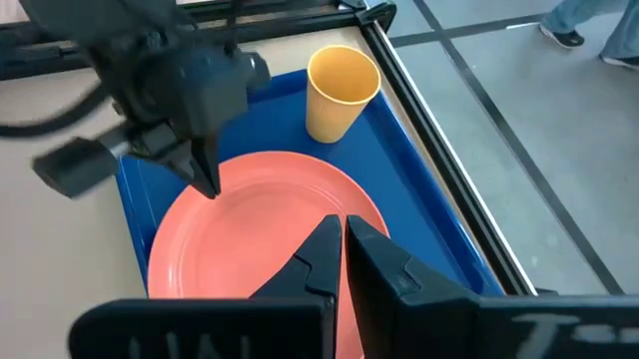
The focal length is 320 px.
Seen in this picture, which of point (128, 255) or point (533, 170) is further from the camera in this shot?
point (533, 170)

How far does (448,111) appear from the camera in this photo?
6.092ft

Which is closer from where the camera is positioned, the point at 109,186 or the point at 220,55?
the point at 220,55

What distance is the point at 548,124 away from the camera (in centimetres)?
195.4

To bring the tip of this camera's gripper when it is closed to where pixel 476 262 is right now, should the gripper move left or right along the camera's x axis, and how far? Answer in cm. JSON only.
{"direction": "right", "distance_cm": 18.9}

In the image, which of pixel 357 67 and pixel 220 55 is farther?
pixel 357 67

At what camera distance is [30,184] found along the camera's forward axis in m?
0.377

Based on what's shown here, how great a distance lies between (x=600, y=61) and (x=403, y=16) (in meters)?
1.467

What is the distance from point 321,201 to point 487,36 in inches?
91.78

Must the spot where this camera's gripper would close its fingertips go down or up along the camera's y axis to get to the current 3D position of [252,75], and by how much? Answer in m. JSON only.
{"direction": "up", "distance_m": 0.093}

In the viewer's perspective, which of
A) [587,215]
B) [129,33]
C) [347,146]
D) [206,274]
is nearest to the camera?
[129,33]

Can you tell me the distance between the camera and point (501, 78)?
2036 mm

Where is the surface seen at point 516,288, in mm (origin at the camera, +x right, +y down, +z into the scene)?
(256, 141, 415)

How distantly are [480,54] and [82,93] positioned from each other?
7.420 ft

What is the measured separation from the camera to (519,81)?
6.734ft

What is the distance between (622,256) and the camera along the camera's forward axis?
1.682m

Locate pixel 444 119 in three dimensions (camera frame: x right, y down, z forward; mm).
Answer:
(712, -345, 1828)

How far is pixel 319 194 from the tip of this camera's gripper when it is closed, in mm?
297

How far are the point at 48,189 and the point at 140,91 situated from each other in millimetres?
278

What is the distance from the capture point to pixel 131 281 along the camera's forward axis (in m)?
0.349

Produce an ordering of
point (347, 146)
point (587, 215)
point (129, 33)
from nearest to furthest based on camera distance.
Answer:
1. point (129, 33)
2. point (347, 146)
3. point (587, 215)

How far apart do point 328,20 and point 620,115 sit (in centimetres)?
248.0

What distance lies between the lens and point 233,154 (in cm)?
43.1

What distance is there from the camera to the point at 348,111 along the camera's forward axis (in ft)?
1.220

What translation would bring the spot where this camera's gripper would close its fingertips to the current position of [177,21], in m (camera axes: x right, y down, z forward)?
(-0.093, -0.111, 0.078)

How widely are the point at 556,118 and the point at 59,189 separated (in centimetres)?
245.3

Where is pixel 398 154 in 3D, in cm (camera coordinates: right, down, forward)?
(11.5, -3.7, 46.6)
